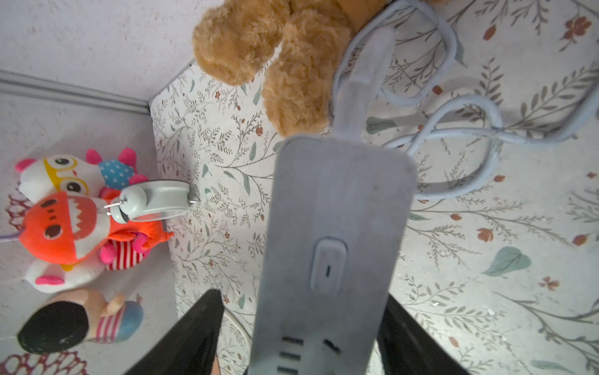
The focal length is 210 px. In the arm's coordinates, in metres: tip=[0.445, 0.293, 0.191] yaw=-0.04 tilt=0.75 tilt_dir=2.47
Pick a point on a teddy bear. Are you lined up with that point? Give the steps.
Teddy bear: at (240, 32)
Spot straight below the gripper: (298, 303)
Offset right in the picture ≈ -0.118 m
Offset up in the picture ≈ 0.182 m
Picture right, in the arm's axes = (cos(yaw), sin(yaw)) = (cos(-0.04), sin(-0.04)) = (0.999, -0.040)
Picture up, in the arm's axes = (-sin(yaw), cos(yaw)) = (0.040, 0.999)
Move = offset right × picture right + offset up × picture up = -0.118 × (0.999, -0.040) + 0.182 × (0.040, 0.999) = (-0.111, 0.187) m
Goal = tip + move = (0.445, 0.293) + (-0.111, 0.187) = (0.334, 0.480) m
Length of the move = √((-0.111)² + 0.187²) = 0.217 m
Lined up (within 0.02 m)? 0.217 ≥ 0.02, so no
